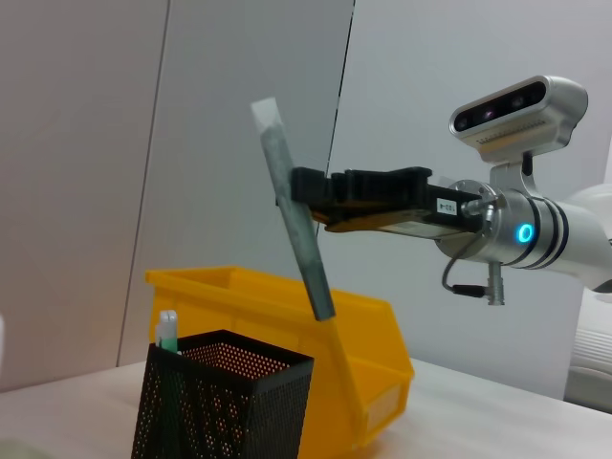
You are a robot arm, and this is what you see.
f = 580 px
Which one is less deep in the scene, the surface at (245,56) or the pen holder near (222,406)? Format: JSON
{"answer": "pen holder near (222,406)"}

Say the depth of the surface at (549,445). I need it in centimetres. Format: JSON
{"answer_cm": 59.9}

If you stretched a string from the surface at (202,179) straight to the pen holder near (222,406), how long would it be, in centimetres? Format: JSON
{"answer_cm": 42.5}

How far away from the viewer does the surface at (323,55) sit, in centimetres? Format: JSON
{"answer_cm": 89.7}

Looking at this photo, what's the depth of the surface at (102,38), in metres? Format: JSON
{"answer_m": 0.544}

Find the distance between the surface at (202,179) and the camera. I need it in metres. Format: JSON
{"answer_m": 0.695}

